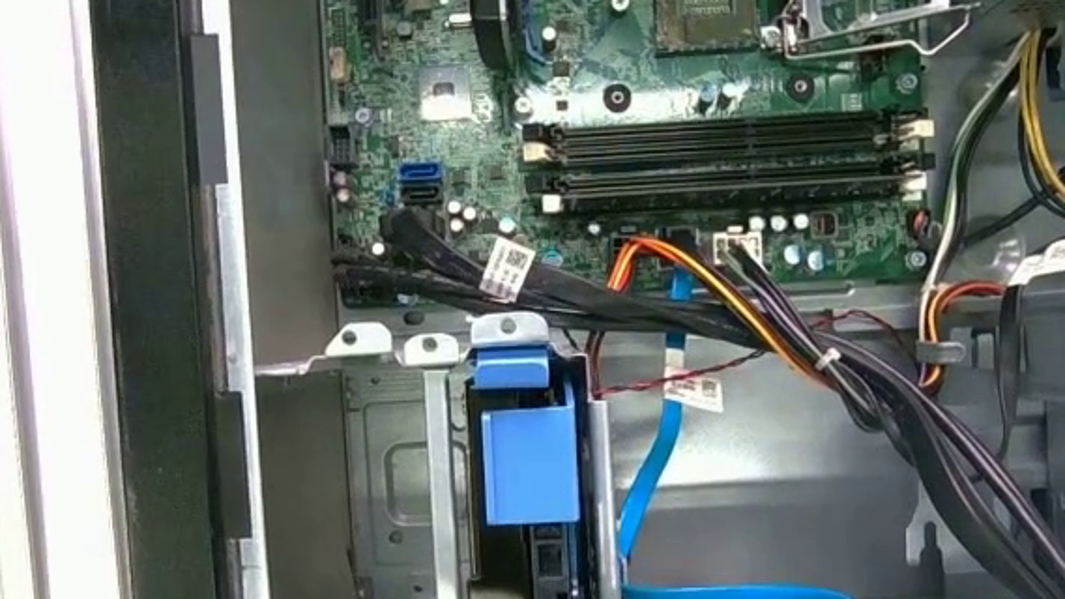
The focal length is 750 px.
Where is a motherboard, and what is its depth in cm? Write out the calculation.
Location: (562, 77)
Opposite edges: (328, 91), (921, 91)
Size in the image = 921 - 328 = 593 px
Actual size ~ 24.3 cm
Distance from the camera = focal length * actual size / size in the image = 750 * 24.3 / 593 = 30.7 cm
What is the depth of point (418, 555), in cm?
32.2
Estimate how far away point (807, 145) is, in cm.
29.6
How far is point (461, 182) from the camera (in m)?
0.30
